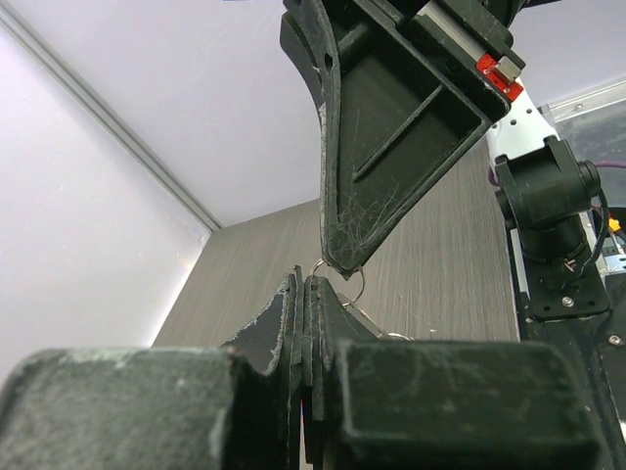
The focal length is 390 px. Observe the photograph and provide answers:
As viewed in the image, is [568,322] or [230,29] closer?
[568,322]

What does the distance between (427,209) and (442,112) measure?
0.498m

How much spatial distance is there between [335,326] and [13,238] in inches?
30.54

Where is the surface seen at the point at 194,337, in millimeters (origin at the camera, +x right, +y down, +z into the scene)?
(-231, 193, 740)

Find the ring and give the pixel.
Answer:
(361, 284)

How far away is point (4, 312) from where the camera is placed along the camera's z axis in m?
0.627

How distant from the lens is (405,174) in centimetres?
15.1

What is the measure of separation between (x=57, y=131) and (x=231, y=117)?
34.6 cm

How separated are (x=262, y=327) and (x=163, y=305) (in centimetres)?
85.6

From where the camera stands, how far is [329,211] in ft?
0.477

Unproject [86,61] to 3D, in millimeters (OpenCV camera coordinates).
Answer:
(-455, -352, 761)

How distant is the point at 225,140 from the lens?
2.708 feet

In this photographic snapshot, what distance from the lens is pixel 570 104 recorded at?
60.5 centimetres

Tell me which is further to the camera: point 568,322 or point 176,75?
point 176,75

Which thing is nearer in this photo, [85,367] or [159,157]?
[85,367]

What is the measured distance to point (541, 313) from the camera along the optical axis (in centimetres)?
40.9

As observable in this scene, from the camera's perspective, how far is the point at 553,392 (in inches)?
1.27

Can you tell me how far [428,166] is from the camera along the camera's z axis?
0.152m
